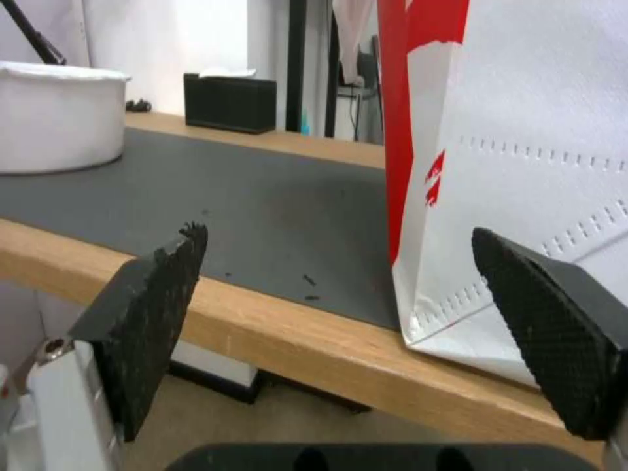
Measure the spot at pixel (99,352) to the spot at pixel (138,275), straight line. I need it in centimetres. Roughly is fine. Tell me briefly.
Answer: About 2 cm apart.
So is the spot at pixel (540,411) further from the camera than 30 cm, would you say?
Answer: no
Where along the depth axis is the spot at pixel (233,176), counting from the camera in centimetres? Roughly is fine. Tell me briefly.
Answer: 48 cm.
